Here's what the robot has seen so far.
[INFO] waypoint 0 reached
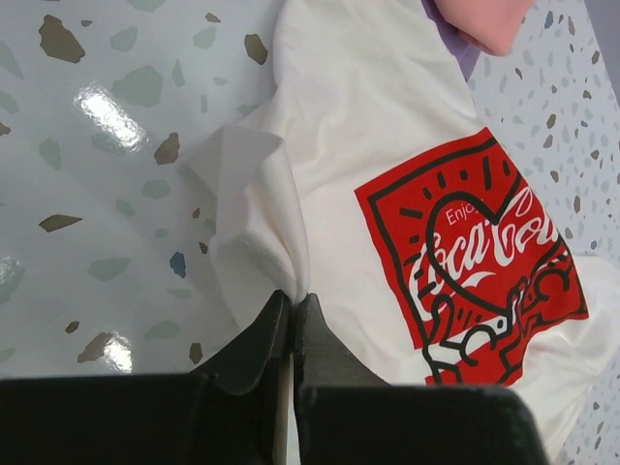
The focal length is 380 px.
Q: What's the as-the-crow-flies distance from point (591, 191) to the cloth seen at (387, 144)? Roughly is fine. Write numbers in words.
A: Thirty-four centimetres
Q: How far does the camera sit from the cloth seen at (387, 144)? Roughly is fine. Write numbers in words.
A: Twenty-eight centimetres
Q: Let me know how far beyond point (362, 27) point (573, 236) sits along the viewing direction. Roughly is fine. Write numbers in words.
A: Twenty centimetres
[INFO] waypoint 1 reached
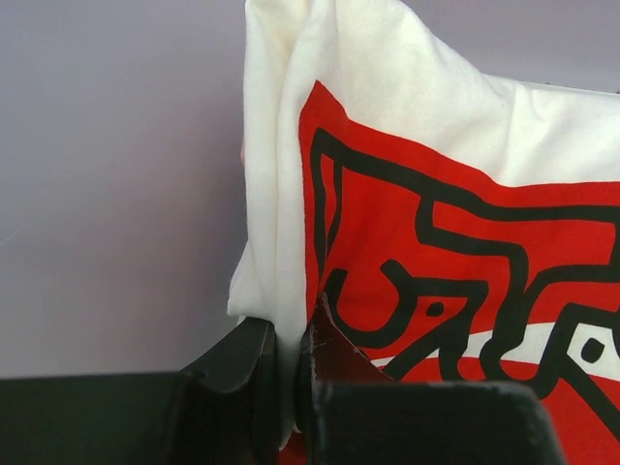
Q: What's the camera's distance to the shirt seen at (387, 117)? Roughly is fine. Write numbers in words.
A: Sixteen centimetres
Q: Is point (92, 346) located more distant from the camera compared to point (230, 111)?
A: No
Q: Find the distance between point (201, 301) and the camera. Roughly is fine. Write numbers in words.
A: Twenty-two centimetres
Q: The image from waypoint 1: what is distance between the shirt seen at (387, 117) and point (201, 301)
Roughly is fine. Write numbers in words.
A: Fifteen centimetres
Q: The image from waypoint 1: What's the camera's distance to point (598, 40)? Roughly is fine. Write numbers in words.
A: Twenty-two centimetres
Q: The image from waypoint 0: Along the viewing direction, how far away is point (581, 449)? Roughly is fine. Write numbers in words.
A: Fifty-one centimetres
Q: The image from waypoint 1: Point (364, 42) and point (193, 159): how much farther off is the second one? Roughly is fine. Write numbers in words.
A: Five centimetres
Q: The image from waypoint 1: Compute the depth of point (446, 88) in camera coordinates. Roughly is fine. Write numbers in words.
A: Sixteen centimetres
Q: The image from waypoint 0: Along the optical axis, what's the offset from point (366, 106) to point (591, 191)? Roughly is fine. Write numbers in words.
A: Nineteen centimetres
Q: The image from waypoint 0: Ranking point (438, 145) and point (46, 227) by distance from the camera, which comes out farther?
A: Point (438, 145)
